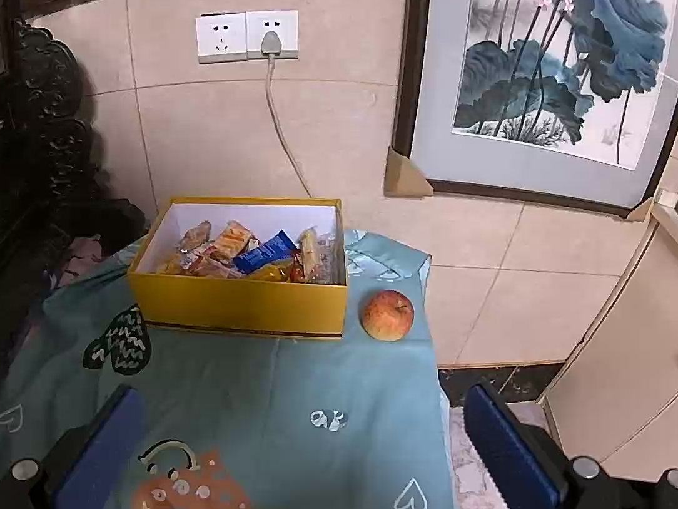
### Can the hand, opened 100 millimetres, get around the red apple?
Yep.

### So how far is the teal cloth located at (279, 407) from the yellow box located at (242, 301)? Reply in plain English.
The distance is about 158 millimetres.

### Camera distance of the yellow box? Reply in plain English.
Its depth is about 538 millimetres.

